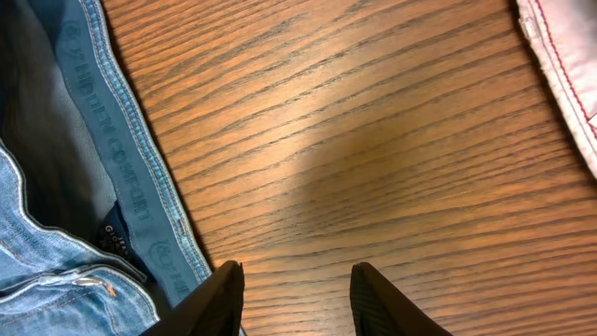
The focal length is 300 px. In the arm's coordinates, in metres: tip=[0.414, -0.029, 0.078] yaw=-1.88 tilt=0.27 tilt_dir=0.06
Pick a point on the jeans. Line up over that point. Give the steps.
Jeans: pixel (103, 258)
Going straight down, the gripper lands at: (310, 200)
Gap right in the picture ~ -0.124 m
Gap up in the picture ~ -0.036 m
Picture right, in the arm's axes = (cos(yaw), sin(yaw)) = (cos(-1.88), sin(-1.88)) = (-0.304, -0.953)
Picture up, in the arm's axes = (-sin(yaw), cos(yaw)) = (0.953, -0.304)
Move = gap right * picture right + gap up * picture up = -0.124 * (-0.304, -0.953) + (-0.036) * (0.953, -0.304) = (0.003, 0.129) m
Goal = tip + move = (0.414, -0.029) + (0.003, 0.129) = (0.417, 0.100) m
Distance to move = sqrt(0.003**2 + 0.129**2) = 0.129 m
Lined up already (within 0.02 m)? 0.129 >= 0.02, so no
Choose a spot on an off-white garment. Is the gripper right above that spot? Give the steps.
Off-white garment: pixel (558, 21)
Going straight down, the gripper lands at: (310, 200)
Gap right in the picture ~ 0.111 m
Gap up in the picture ~ 0.092 m
Picture right, in the arm's axes = (cos(yaw), sin(yaw)) = (cos(-1.88), sin(-1.88)) = (-0.304, -0.953)
Picture up, in the arm's axes = (-sin(yaw), cos(yaw)) = (0.953, -0.304)
Move = gap right * picture right + gap up * picture up = 0.111 * (-0.304, -0.953) + 0.092 * (0.953, -0.304) = (0.054, -0.134) m
Goal = tip + move = (0.414, -0.029) + (0.054, -0.134) = (0.468, -0.163) m
Distance to move = sqrt(0.054**2 + (-0.134)**2) = 0.144 m
Lined up (within 0.02 m)? 0.144 >= 0.02, so no
